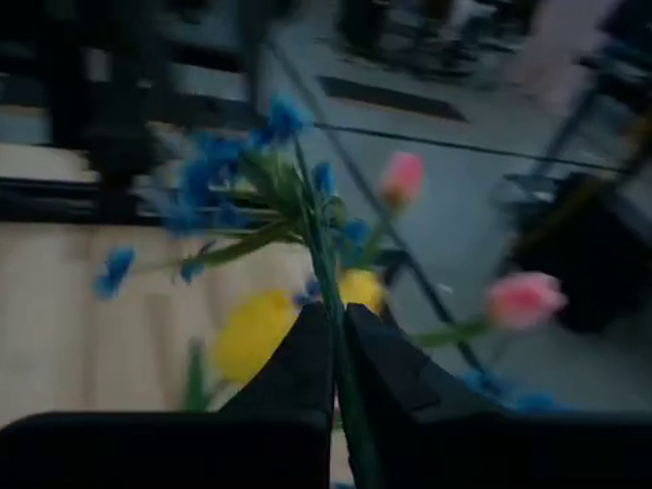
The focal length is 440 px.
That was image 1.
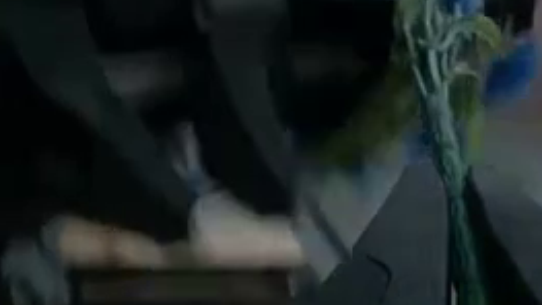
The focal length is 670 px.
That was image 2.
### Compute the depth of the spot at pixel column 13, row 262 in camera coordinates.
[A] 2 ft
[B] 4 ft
[A]

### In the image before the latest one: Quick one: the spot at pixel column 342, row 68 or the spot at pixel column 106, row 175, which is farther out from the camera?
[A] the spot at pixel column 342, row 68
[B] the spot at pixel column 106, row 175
[A]

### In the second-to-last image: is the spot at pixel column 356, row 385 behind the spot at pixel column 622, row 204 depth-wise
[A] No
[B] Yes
[A]

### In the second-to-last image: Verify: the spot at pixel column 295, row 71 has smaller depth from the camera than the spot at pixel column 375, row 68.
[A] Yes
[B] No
[A]

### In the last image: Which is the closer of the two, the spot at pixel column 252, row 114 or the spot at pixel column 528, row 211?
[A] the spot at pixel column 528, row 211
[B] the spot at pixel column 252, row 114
[A]

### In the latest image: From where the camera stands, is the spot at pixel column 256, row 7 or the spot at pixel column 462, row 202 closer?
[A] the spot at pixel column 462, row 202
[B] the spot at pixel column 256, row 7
[A]

